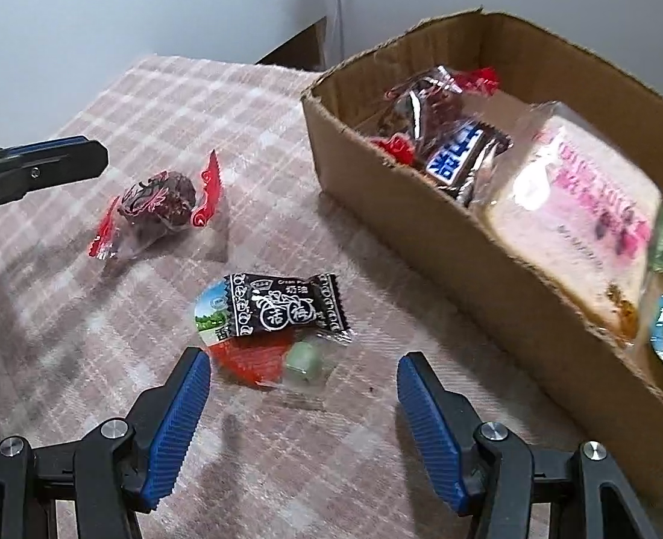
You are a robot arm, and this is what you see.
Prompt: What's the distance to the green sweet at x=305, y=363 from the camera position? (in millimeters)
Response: 143

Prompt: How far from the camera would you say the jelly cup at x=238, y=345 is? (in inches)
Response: 5.6

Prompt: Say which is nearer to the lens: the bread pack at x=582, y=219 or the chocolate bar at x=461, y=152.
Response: bread pack

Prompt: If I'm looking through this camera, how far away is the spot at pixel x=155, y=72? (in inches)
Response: 12.3

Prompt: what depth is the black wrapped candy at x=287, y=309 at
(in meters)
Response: 0.148

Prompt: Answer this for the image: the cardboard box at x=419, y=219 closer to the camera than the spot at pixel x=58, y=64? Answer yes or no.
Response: Yes.

